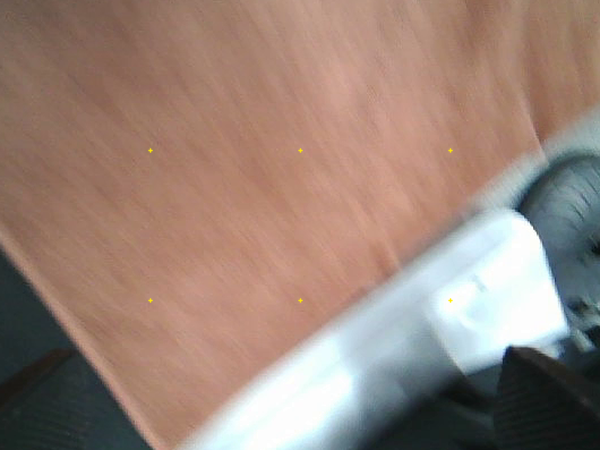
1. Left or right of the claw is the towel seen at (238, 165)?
Left.
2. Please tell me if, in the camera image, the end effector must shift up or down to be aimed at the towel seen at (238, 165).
Up.
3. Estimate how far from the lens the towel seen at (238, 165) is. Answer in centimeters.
24.0 cm.
